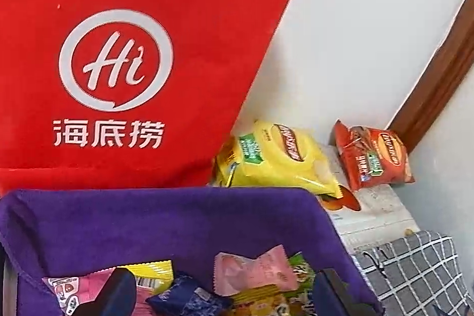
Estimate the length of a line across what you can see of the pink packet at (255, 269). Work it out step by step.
Real span ≈ 7.0 cm
Edge pixels: (214, 273), (291, 267)
Span in the image = √((291 − 214)² + (273 − 267)²) = 77 px
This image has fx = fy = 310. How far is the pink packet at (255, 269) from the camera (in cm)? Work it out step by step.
Depth = focal length × real span ÷ span in the image = 310 × 7.0 ÷ 77 = 28.2 cm
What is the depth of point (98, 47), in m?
0.19
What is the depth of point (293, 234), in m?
0.34
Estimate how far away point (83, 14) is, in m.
0.16
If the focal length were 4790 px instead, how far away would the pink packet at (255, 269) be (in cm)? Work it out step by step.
Depth = focal length × real span ÷ span in the image = 4790 × 7.0 ÷ 77 = 435.5 cm
